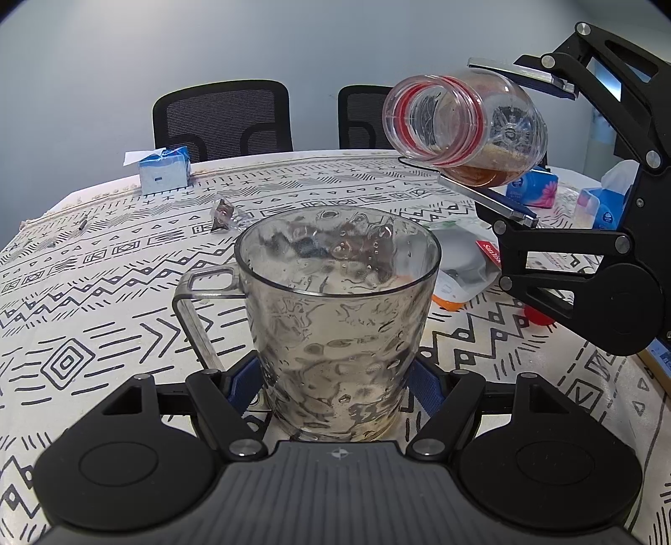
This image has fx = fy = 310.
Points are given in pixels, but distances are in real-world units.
distance between the spot at (x=131, y=503) and the spot at (x=84, y=322):
24.2 centimeters
extra camera distance the spot at (x=494, y=51) compared to the spot at (x=106, y=217):
111.1 centimeters
pixel of the small blue carton:
(x=164, y=170)
wrapper position in the image:
(x=224, y=214)
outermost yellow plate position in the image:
Not found
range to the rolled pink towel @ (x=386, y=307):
No rolled pink towel visible
